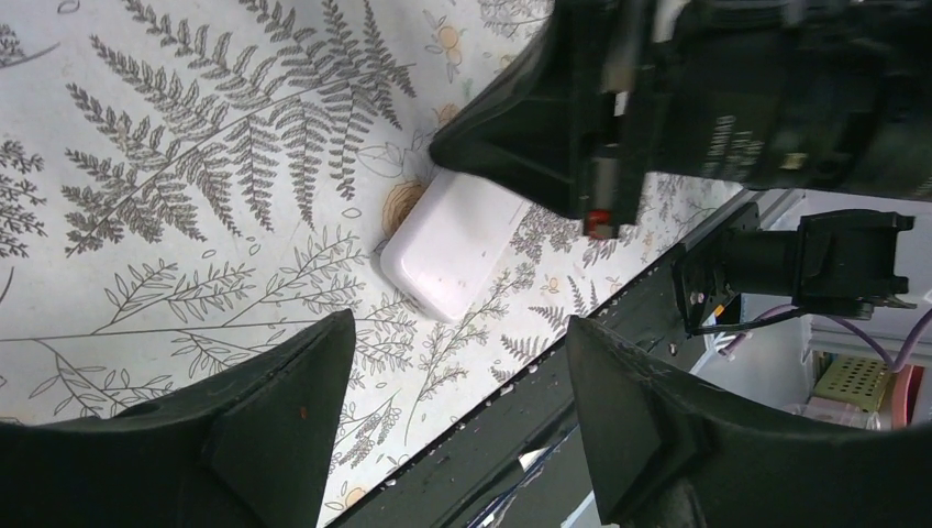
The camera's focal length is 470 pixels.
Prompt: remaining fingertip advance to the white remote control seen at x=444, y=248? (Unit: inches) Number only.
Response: 3

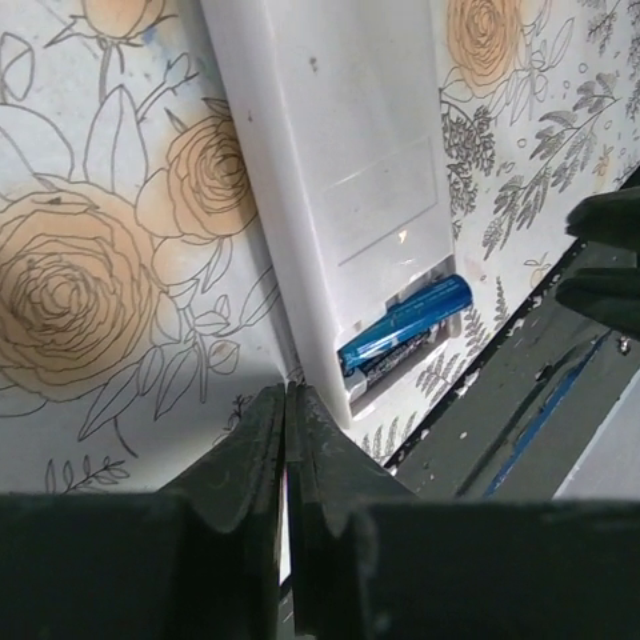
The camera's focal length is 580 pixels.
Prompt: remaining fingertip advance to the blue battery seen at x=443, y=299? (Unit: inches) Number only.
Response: 1

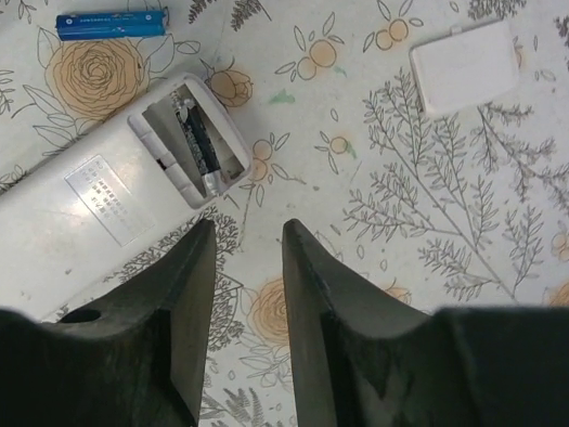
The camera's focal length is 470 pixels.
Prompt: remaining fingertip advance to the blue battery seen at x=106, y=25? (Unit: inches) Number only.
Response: 3

